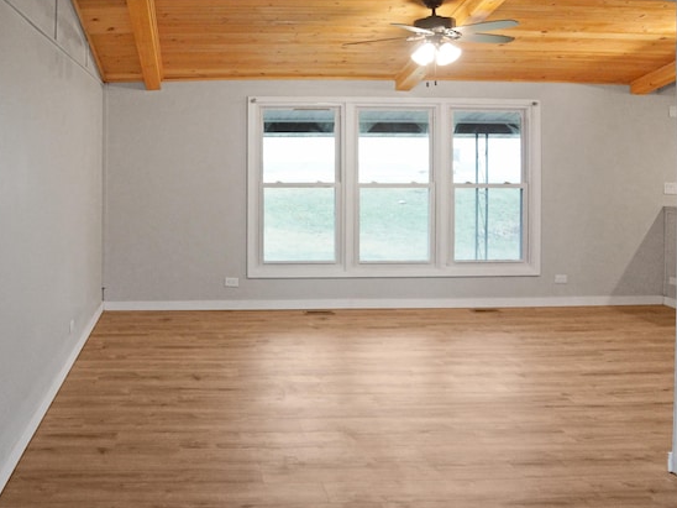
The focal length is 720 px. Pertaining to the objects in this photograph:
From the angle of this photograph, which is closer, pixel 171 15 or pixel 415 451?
pixel 415 451

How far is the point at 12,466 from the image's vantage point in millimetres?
3087

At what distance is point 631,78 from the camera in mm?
7657

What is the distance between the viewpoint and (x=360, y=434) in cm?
362

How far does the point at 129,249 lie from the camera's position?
7311mm

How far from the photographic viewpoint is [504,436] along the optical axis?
11.8ft

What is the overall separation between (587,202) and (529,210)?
2.10 ft

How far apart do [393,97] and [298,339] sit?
2.95 m

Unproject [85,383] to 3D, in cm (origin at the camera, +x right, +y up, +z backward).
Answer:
(-159, -82, -453)

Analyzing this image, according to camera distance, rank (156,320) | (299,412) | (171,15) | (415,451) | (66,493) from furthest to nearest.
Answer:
(156,320) > (171,15) > (299,412) > (415,451) > (66,493)

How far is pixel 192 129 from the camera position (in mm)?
7346

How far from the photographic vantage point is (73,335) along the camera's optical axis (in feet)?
17.0

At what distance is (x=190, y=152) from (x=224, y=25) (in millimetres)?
1791

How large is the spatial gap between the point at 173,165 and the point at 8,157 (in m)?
4.17

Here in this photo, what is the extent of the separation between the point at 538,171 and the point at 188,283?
3.87 meters

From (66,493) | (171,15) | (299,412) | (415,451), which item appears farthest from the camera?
(171,15)

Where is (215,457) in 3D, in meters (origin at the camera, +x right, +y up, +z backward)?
(-0.56, -0.92, -3.27)

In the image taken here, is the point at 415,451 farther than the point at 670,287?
No

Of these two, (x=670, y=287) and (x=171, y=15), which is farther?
(x=670, y=287)

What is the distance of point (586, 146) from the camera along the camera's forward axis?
25.5 ft

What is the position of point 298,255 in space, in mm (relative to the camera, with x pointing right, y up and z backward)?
(-426, -13, -7627)

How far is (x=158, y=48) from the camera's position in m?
6.33

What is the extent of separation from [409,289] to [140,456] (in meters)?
4.73
